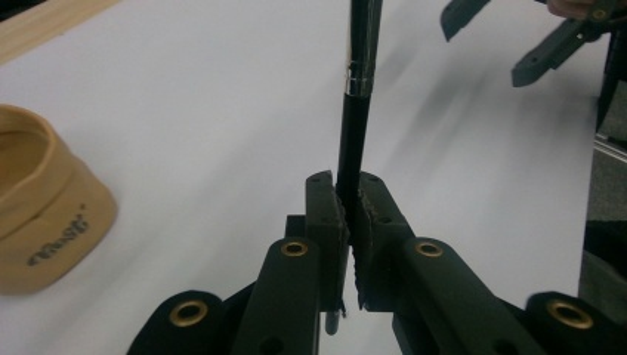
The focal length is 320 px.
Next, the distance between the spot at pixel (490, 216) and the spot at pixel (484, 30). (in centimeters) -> 25.5 cm
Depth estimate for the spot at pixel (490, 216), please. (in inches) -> 9.9 in
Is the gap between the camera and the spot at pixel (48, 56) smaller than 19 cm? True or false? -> false
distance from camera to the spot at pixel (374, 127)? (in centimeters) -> 28.8 cm
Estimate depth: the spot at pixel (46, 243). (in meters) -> 0.174 m
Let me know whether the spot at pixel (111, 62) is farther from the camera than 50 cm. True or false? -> false
